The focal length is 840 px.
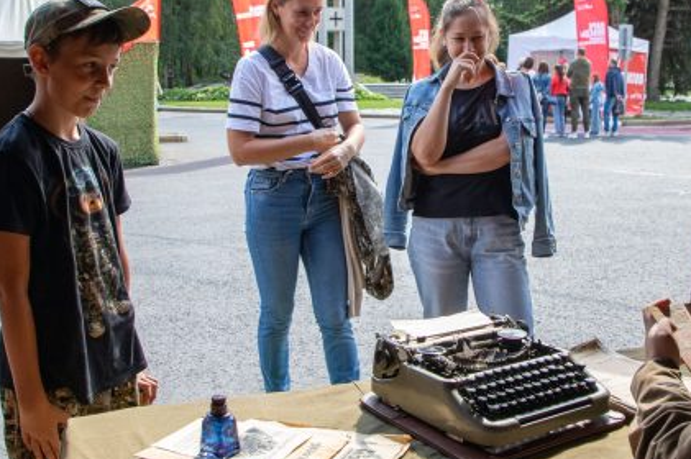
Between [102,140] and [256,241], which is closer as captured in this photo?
[102,140]

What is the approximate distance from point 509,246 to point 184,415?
182 cm

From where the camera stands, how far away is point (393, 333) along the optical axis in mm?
2161

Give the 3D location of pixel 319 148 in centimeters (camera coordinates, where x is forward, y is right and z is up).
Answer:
(341, -10, 33)

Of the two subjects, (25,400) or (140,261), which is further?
(140,261)

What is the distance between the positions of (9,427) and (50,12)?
3.57 ft

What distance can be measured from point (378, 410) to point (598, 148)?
14.5 meters

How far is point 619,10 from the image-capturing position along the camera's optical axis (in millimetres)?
26138

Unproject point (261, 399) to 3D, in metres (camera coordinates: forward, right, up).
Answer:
(2.12, -0.20, -0.42)

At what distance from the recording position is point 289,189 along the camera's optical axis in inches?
135

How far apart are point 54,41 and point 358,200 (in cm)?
153

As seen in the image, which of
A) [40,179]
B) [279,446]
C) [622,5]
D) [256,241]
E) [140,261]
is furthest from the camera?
[622,5]

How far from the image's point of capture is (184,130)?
21.2 metres

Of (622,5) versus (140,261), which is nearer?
(140,261)

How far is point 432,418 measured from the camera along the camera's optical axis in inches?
73.3

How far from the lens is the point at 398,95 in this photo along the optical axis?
39.0 m

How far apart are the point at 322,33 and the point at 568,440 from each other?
34.1 meters

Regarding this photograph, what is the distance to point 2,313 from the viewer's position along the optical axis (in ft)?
7.06

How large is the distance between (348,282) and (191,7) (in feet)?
113

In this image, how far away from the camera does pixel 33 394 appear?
2.17 m

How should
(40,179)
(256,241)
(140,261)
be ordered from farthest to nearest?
(140,261), (256,241), (40,179)

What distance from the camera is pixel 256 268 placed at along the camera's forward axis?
11.7 feet

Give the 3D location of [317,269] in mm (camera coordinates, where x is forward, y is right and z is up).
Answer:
(3538, -112, -166)
